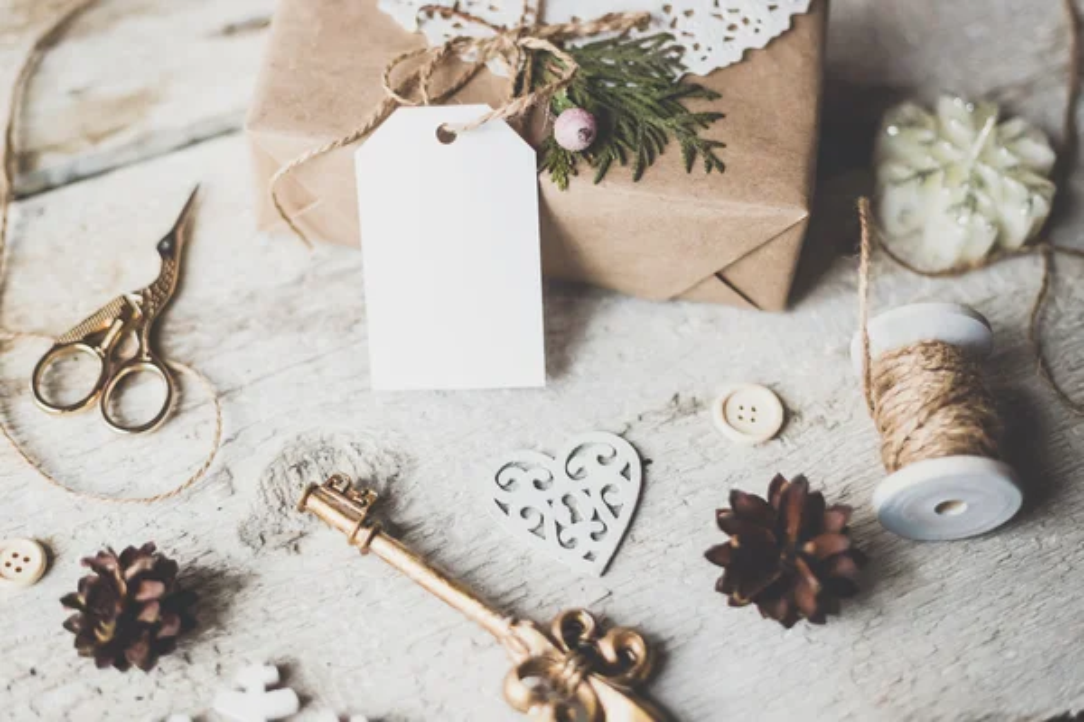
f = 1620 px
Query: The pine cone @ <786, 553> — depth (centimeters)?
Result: 51.6 centimeters
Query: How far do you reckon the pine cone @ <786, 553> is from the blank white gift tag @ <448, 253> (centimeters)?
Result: 15.4 centimeters
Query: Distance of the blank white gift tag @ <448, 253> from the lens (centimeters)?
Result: 55.9 centimeters
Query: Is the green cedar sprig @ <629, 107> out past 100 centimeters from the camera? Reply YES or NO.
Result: NO
